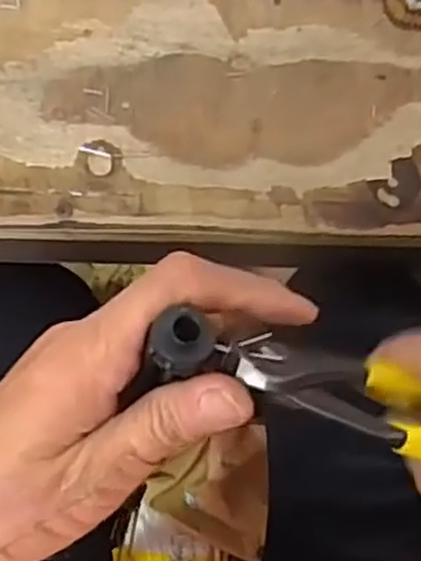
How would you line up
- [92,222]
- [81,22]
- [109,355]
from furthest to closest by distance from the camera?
[81,22]
[92,222]
[109,355]

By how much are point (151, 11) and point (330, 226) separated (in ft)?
0.57

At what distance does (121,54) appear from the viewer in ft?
1.49

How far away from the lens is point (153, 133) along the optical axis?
17.19 inches

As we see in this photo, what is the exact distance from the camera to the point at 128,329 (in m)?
0.22

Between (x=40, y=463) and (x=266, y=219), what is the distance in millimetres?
238

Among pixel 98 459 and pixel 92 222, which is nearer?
pixel 98 459

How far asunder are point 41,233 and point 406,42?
24.7 cm

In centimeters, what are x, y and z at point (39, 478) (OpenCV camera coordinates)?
(-5.2, 6.0, 21.7)

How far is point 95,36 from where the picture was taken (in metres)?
0.46

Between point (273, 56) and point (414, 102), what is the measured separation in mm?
88

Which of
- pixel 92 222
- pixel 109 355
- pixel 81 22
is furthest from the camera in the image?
pixel 81 22

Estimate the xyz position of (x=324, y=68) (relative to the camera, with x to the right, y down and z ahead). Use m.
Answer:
(0.067, -0.125, 0.460)

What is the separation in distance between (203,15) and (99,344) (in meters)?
0.31

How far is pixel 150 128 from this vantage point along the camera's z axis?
0.44 metres

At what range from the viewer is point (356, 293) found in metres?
0.51

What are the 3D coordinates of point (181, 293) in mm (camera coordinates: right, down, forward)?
(-9, 4, 223)

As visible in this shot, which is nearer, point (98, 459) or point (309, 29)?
point (98, 459)

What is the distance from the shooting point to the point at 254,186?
0.43 metres

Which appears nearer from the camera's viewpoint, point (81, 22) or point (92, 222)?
point (92, 222)

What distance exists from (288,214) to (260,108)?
6.9cm

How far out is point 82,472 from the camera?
8.60 inches

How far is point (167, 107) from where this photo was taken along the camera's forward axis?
0.44 metres
